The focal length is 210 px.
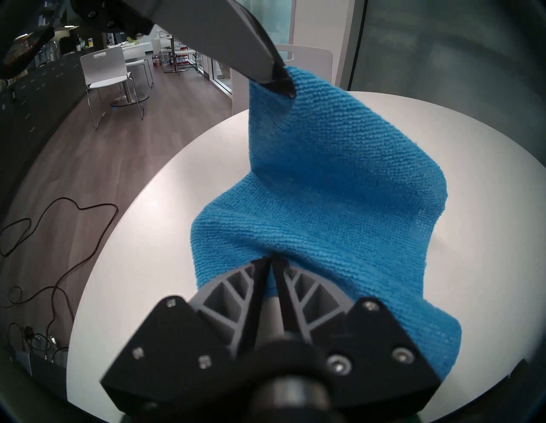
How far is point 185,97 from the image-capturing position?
2809 millimetres

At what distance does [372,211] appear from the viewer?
127 mm

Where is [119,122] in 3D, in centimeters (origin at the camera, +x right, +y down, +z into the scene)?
(-171.7, -95.0, 213.6)

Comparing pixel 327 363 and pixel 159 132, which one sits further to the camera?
pixel 159 132

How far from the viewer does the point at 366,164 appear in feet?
0.355

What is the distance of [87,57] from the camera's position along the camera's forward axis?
1546 mm

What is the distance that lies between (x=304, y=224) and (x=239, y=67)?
0.092 m

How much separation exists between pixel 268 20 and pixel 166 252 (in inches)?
86.09

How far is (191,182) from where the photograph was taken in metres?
0.178

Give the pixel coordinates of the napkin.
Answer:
(340,183)

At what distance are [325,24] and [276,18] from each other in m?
0.838

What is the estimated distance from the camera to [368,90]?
94.2cm

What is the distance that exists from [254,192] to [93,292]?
0.118 metres

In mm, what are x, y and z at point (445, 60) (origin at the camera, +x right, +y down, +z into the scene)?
(635, -529, 586)

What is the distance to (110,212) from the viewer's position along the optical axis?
1.162 m

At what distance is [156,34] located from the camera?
387.3 centimetres

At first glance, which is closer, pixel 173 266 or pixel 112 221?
pixel 173 266

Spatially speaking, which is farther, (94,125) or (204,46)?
(94,125)
